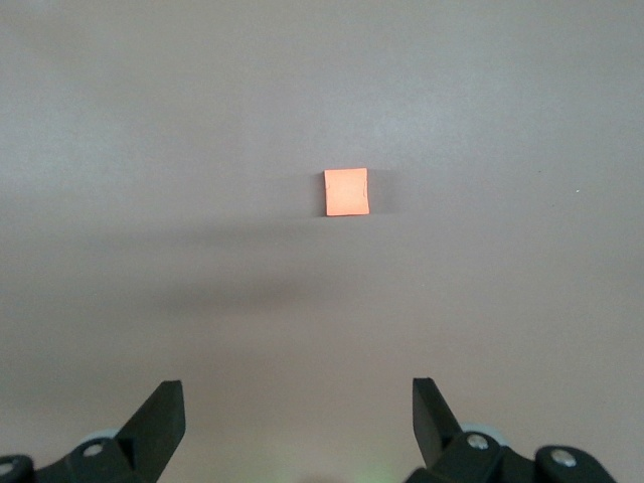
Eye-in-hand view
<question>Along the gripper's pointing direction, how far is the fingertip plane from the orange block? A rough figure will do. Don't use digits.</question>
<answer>forty centimetres</answer>
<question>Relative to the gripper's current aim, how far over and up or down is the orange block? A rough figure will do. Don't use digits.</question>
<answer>right five centimetres and up eight centimetres</answer>
